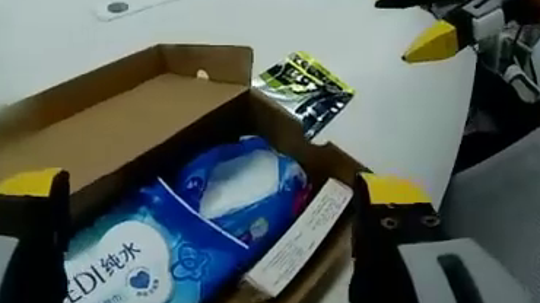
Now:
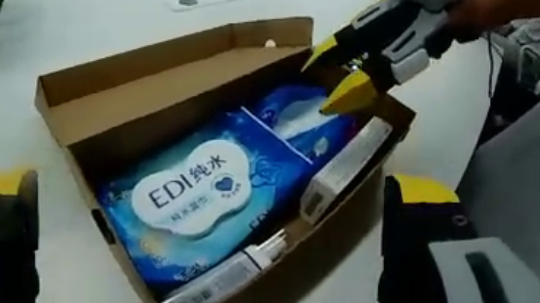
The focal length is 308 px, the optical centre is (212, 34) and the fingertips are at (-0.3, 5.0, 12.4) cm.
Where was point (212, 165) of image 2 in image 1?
[125, 255]
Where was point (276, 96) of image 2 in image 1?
[201, 161]
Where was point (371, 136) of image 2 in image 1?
[324, 209]
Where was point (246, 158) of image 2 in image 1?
[165, 244]
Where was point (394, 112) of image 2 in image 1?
[355, 175]
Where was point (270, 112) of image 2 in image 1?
[196, 181]
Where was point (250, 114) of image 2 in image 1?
[168, 189]
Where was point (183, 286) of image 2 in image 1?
out of view
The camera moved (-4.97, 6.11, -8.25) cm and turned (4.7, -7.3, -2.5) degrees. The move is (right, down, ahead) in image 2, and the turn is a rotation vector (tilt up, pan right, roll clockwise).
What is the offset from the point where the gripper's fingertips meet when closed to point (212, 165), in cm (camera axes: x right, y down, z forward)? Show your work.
Match in image 1: (125, 255)
Lens distortion: too large to triangulate
Depth by eye ≈ 25.6 cm
Right of the camera ≈ -0.1 cm
Down from the camera ≈ 11.6 cm
Offset = (right, down, depth) − fingertips = (-0.1, 11.6, 25.6) − (-0.3, 5.0, 12.4) = (0.2, 6.6, 13.2) cm
Between the fingers? no
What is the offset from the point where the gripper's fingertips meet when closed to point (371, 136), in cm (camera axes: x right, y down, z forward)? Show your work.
Match in image 1: (324, 209)
Lens distortion: too large to triangulate
Depth by eye ≈ 26.6 cm
Right of the camera ≈ 15.8 cm
Down from the camera ≈ 10.2 cm
Offset = (right, down, depth) − fingertips = (15.8, 10.2, 26.6) − (-0.3, 5.0, 12.4) = (16.1, 5.2, 14.2) cm
Between the fingers? no
